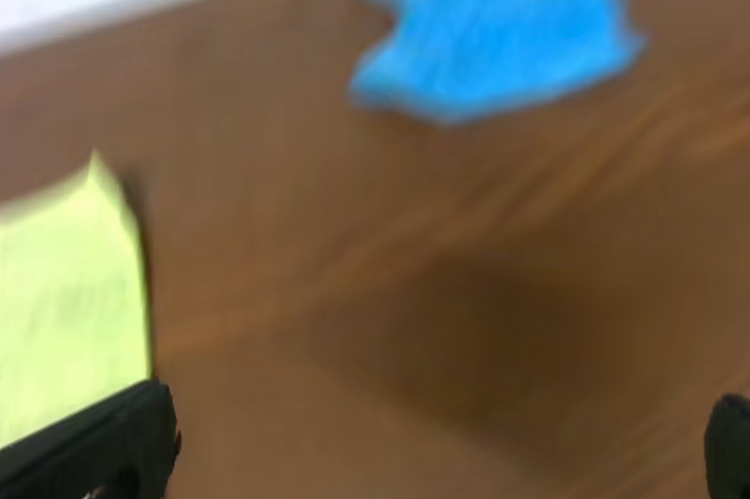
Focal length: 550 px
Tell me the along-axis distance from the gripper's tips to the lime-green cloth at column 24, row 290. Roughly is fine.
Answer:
The lime-green cloth at column 24, row 290: 19 cm.
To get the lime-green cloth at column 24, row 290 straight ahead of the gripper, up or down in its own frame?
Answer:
It's down in the gripper's frame.
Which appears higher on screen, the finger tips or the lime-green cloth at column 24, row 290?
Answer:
In the frame, the lime-green cloth at column 24, row 290 appears higher than the finger tips.
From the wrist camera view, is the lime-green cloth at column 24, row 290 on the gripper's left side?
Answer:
yes
